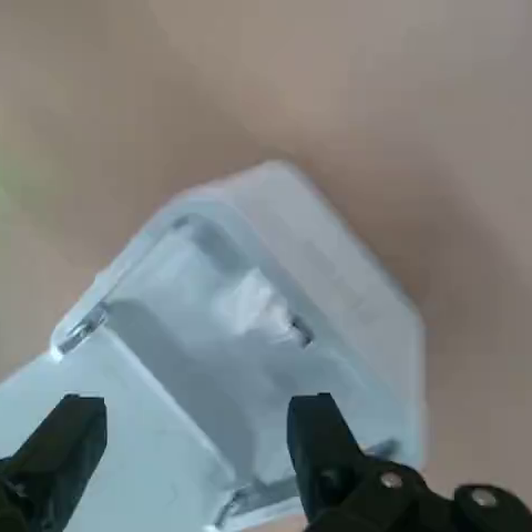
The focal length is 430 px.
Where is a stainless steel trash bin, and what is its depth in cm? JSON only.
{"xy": [346, 288], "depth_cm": 20.3}
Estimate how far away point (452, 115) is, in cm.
22.4
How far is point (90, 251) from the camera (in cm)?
36.4
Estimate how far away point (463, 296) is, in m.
0.25
